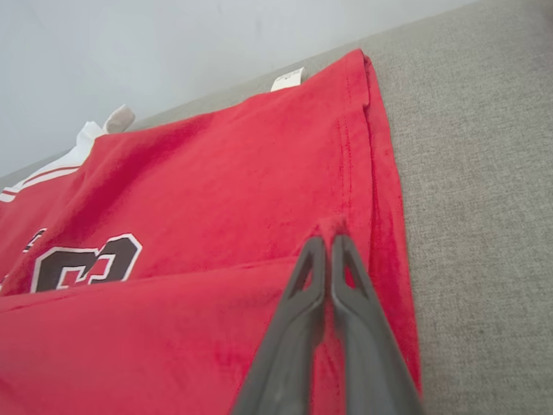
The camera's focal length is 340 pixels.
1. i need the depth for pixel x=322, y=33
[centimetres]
47.0 centimetres
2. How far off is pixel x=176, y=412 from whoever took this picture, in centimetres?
14.1 centimetres
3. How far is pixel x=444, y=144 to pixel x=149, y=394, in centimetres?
18.1 centimetres
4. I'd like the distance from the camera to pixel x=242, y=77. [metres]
0.534 metres
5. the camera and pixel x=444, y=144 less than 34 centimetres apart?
yes
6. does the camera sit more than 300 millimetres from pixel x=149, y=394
no
